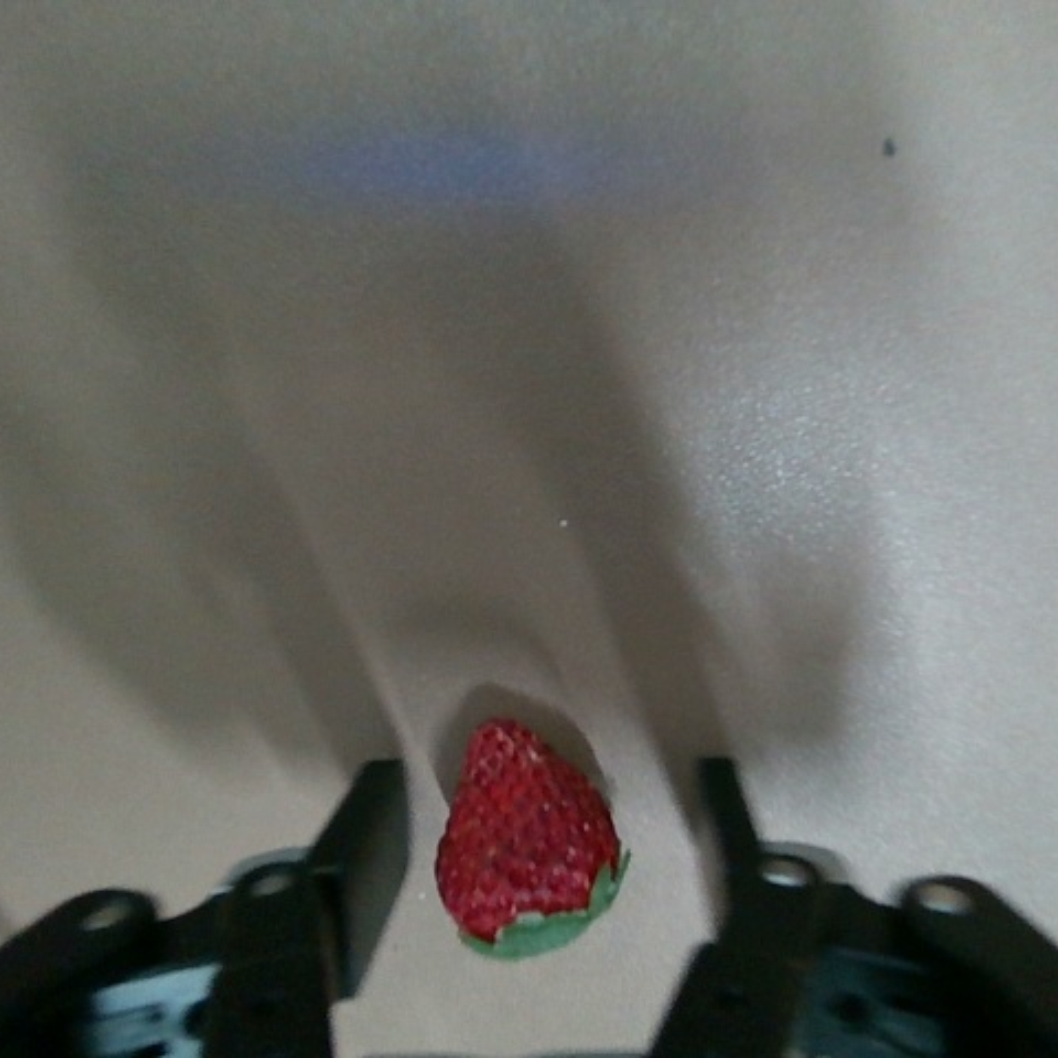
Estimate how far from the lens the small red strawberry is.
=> 132 millimetres
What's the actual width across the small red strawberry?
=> 29 millimetres
